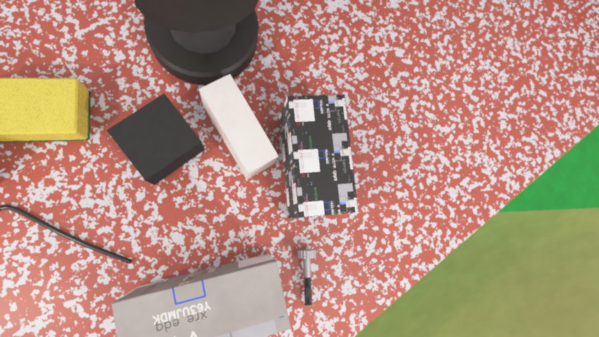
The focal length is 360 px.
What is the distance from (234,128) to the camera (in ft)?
1.348

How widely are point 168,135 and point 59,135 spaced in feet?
0.401

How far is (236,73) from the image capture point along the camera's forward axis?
47.0 cm

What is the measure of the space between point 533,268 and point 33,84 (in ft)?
3.497

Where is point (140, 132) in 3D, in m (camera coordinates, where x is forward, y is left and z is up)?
(0.405, 0.178, 0.041)

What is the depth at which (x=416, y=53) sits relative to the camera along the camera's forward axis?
537 mm

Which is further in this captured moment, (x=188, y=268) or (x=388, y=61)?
(x=388, y=61)

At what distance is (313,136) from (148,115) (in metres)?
0.188

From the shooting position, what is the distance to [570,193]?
5.326 feet

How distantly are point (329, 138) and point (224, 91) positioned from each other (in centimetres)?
13.2

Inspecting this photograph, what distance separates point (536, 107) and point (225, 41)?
0.476 m

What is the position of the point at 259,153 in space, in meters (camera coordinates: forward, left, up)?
(0.412, 0.045, 0.017)

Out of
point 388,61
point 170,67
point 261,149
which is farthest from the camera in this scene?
point 388,61

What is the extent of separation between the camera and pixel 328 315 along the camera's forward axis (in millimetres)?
458

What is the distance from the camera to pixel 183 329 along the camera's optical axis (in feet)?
1.115

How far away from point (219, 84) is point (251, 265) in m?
0.205

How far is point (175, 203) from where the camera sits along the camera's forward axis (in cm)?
44.6

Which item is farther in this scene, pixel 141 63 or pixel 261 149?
pixel 141 63

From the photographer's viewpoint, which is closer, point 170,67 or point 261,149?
point 261,149

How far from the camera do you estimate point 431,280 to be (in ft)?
3.863

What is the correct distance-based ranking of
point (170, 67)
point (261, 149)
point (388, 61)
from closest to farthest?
point (261, 149) → point (170, 67) → point (388, 61)

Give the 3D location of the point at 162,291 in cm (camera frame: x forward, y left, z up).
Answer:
(34.2, 12.9, -11.7)

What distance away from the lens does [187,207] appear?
448 millimetres
